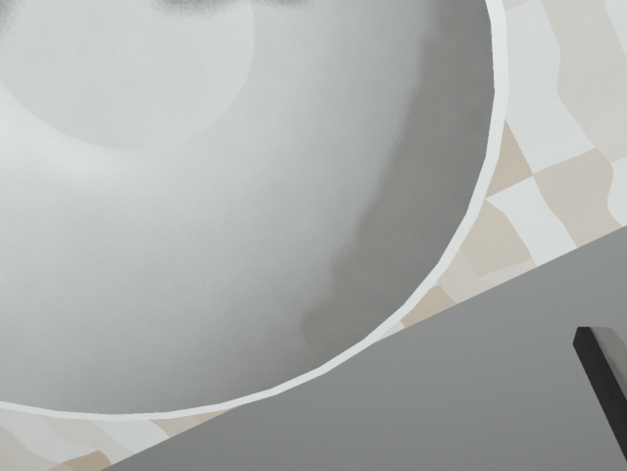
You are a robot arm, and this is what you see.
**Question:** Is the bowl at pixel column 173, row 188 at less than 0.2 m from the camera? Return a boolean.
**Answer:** false

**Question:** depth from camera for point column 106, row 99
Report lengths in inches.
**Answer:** 8.8 in

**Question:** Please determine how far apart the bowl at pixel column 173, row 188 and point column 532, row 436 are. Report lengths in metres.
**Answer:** 1.359 m

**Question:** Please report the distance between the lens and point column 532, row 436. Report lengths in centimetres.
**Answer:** 145.4 cm

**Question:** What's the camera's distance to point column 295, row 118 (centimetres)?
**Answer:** 22.5 cm

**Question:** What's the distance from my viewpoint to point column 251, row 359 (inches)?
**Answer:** 8.8 in

